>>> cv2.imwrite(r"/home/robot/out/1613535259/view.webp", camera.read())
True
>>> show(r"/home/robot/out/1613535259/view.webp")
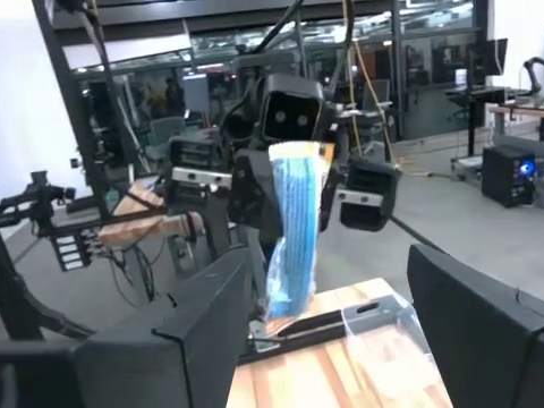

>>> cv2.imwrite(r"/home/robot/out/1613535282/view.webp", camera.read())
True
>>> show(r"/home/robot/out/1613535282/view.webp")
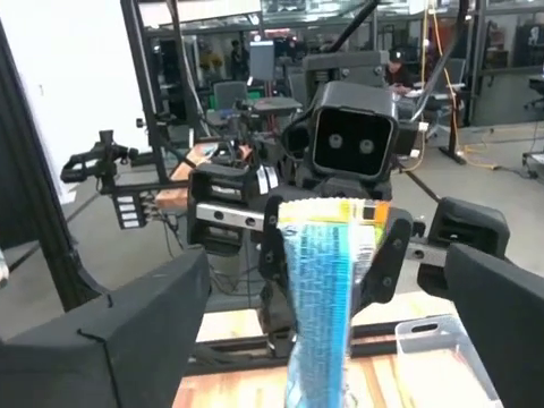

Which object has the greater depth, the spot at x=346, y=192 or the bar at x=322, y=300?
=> The spot at x=346, y=192, it's more distant.
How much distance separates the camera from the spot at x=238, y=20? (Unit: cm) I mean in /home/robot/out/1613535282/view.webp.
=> That's 506 cm.
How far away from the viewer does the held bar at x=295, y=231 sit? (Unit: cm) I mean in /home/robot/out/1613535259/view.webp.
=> The depth is 21 cm.
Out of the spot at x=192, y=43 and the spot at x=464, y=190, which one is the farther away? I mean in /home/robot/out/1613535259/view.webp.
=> The spot at x=192, y=43 is the farther one.
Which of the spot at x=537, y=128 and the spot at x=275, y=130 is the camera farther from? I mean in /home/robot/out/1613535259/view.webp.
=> It would be the spot at x=537, y=128.
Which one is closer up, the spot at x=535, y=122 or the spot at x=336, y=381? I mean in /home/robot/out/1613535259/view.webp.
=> the spot at x=336, y=381
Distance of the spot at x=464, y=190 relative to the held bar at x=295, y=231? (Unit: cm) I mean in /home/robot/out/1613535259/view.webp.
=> About 419 cm apart.
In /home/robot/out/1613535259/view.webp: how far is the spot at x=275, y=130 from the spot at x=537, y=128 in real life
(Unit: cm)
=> roughly 423 cm
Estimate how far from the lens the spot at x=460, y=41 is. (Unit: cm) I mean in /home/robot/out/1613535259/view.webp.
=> The camera is 524 cm from the spot at x=460, y=41.
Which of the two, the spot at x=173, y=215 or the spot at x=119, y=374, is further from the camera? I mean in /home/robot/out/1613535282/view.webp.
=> That's the spot at x=173, y=215.
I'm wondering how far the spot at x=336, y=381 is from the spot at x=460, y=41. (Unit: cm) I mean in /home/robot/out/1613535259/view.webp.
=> The distance is about 597 cm.
